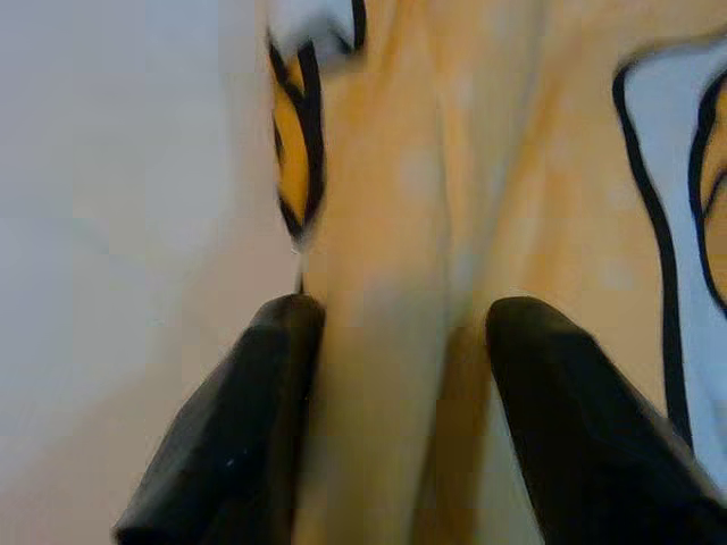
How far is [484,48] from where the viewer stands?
12.4cm

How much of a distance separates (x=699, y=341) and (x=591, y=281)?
0.033 meters

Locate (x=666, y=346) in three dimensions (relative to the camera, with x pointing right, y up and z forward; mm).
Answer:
(79, -19, 120)

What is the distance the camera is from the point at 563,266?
0.405 ft

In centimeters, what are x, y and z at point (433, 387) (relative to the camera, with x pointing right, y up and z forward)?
(1.2, -2.1, 8.4)

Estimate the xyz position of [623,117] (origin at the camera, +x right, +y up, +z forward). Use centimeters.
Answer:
(8.5, 5.1, 15.1)

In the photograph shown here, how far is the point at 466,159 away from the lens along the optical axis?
0.356 feet

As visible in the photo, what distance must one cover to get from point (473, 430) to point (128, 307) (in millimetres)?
119

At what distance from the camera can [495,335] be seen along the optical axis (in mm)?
87

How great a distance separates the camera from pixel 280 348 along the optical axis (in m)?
0.072

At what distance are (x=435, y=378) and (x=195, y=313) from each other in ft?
0.323

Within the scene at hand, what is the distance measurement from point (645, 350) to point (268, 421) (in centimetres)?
10.5

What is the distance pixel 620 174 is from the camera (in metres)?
0.137

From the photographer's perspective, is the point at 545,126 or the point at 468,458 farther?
the point at 545,126

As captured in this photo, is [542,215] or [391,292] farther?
[542,215]

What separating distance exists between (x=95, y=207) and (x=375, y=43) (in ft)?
0.376

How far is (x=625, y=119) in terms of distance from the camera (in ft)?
0.495

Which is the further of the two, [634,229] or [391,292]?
[634,229]

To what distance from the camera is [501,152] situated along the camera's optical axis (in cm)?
12.1

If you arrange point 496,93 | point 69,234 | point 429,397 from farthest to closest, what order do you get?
point 69,234 > point 496,93 > point 429,397

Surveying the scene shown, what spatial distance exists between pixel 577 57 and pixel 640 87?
3.4 cm

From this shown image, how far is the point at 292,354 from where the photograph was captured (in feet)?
0.239

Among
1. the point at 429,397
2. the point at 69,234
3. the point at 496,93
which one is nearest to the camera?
the point at 429,397
